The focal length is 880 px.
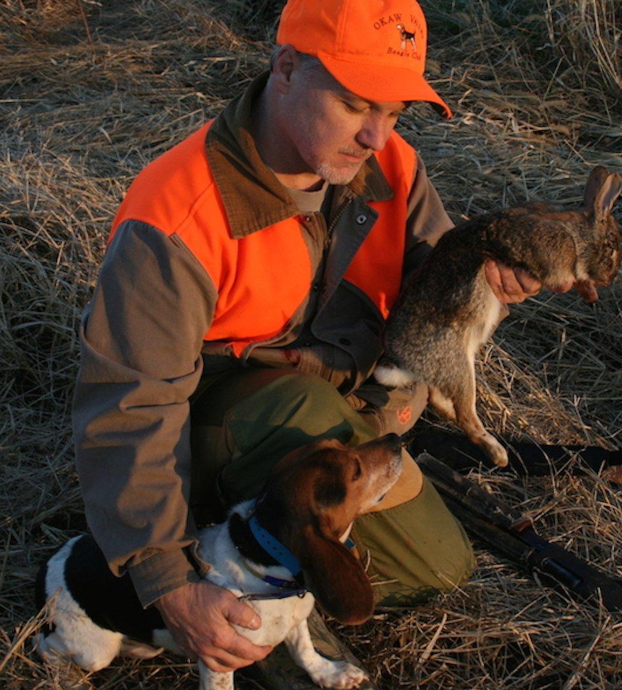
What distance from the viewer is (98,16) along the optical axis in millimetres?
7621

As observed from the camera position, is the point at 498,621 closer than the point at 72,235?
Yes

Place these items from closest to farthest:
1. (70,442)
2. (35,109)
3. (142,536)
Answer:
1. (142,536)
2. (70,442)
3. (35,109)

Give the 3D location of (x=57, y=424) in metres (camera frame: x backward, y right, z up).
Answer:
(-4.20, -1.22, -0.38)

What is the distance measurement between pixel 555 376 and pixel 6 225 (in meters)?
3.06

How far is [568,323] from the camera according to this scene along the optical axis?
186 inches

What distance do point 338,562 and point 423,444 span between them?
1770mm

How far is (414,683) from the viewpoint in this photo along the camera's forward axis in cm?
304

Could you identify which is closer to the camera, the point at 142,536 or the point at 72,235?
the point at 142,536

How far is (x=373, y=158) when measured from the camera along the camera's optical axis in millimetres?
3412

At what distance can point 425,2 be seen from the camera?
693cm

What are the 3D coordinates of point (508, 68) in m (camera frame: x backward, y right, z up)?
(-6.26, 1.41, 1.98)

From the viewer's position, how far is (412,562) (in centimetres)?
335

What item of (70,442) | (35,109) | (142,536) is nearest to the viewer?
(142,536)

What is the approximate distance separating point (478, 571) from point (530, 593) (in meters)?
0.23

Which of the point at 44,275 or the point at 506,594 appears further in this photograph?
the point at 44,275

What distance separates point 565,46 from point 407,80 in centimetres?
382

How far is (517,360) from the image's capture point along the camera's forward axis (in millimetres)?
4625

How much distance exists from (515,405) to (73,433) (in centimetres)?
235

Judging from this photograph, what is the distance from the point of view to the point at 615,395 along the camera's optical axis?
4.47 metres

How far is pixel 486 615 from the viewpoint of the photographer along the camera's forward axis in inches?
129

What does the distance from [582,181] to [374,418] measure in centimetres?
251

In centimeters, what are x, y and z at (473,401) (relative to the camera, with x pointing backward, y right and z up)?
(-355, 66, -23)
